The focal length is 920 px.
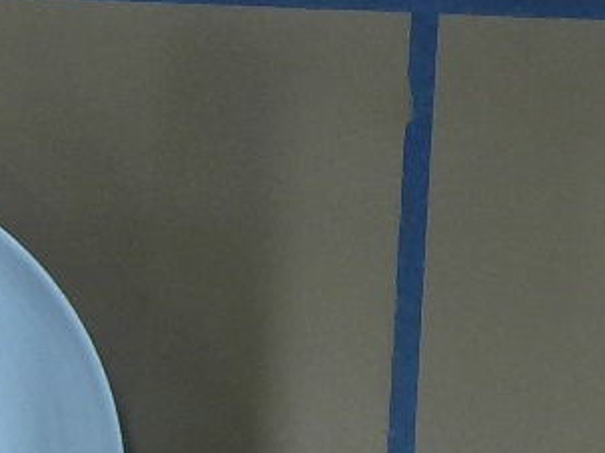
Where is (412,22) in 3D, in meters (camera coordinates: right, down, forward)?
(0.040, -0.075, 0.335)

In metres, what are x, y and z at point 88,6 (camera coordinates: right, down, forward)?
(-0.079, -0.082, 0.341)

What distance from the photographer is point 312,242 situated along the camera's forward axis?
1.117 feet

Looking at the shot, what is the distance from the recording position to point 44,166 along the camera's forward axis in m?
0.345

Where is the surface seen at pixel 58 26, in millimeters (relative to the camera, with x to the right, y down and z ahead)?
(-91, -74, 342)

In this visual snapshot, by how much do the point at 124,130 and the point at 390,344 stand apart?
126 millimetres

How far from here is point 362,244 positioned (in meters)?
0.340

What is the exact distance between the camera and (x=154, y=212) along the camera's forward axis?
0.343 meters

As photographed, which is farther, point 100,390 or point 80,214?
point 80,214

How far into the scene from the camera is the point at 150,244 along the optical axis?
0.344 metres

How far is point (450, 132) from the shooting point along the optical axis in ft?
1.103

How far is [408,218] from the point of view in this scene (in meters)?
0.338

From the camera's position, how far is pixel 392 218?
33.9 cm

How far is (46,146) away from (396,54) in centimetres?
13.4

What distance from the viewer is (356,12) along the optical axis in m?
0.336

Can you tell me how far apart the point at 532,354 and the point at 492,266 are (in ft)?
0.115

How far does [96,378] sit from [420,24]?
0.561 ft

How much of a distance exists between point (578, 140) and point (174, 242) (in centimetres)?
15.2

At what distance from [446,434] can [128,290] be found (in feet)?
0.421
